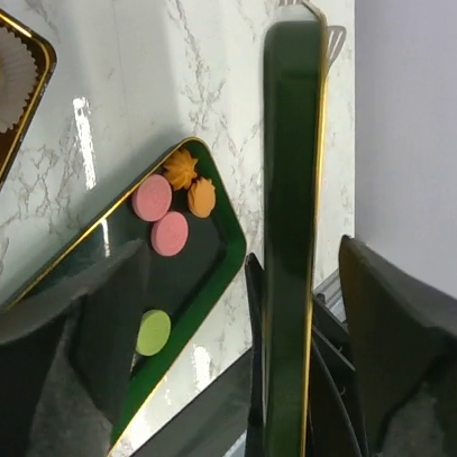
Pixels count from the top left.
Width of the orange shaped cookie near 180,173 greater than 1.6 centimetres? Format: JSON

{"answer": true}

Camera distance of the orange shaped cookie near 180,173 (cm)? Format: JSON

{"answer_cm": 43.4}

